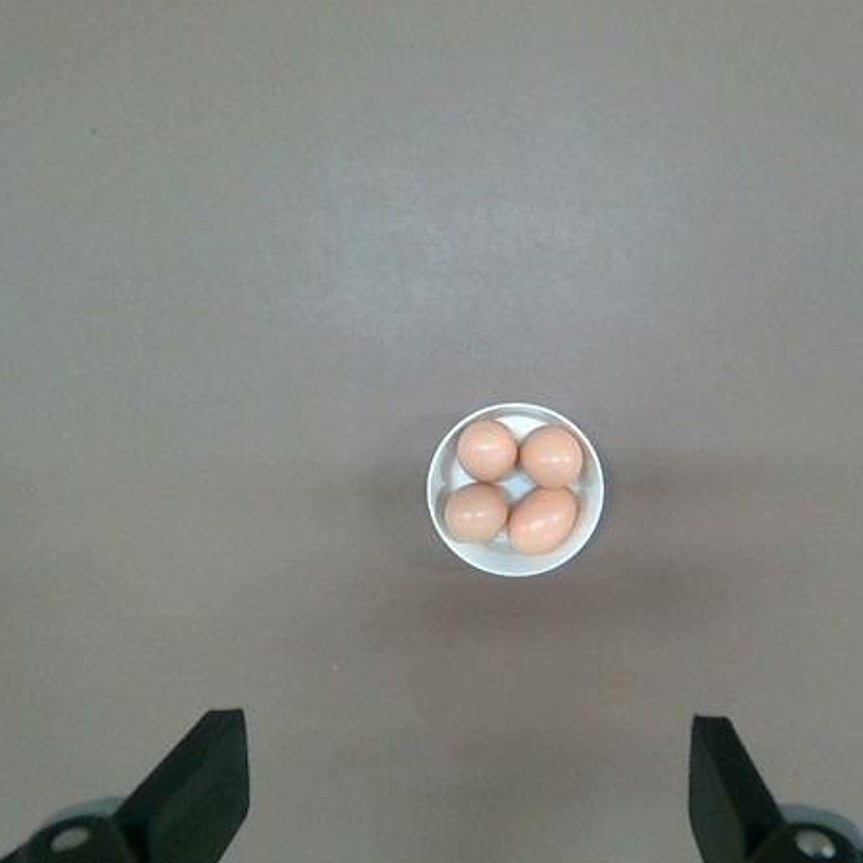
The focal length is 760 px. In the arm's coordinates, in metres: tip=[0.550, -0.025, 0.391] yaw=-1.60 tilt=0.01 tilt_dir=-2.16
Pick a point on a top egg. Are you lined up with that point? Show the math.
Top egg: pixel (487, 445)
Where the gripper would land: (498, 481)
Offset right in the picture ≈ -0.007 m
Offset up in the picture ≈ 0.026 m
Picture right, in the arm's axes = (cos(yaw), sin(yaw)) = (cos(-1.60), sin(-1.60)) = (-0.029, -1.000)
Picture up, in the arm's axes = (-sin(yaw), cos(yaw)) = (1.000, -0.029)
Move = offset right × picture right + offset up × picture up = -0.007 × (-0.029, -1.000) + 0.026 × (1.000, -0.029) = (0.026, 0.006) m
Goal = tip + move = (0.550, -0.025) + (0.026, 0.006) = (0.576, -0.019) m
Length of the move = √(0.026² + 0.006²) = 0.027 m
Lined up (within 0.02 m)? 0.027 ≥ 0.02, so no
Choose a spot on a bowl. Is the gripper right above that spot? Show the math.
Bowl: pixel (495, 556)
Where the gripper would land: (498, 481)
Offset right in the picture ≈ -0.003 m
Offset up in the picture ≈ -0.054 m
Picture right, in the arm's axes = (cos(yaw), sin(yaw)) = (cos(-1.60), sin(-1.60)) = (-0.029, -1.000)
Picture up, in the arm's axes = (-sin(yaw), cos(yaw)) = (1.000, -0.029)
Move = offset right × picture right + offset up × picture up = -0.003 × (-0.029, -1.000) + (-0.054) × (1.000, -0.029) = (-0.054, 0.005) m
Goal = tip + move = (0.550, -0.025) + (-0.054, 0.005) = (0.496, -0.020) m
Length of the move = √((-0.054)² + 0.005²) = 0.054 m
Lined up (within 0.02 m)? 0.054 ≥ 0.02, so no
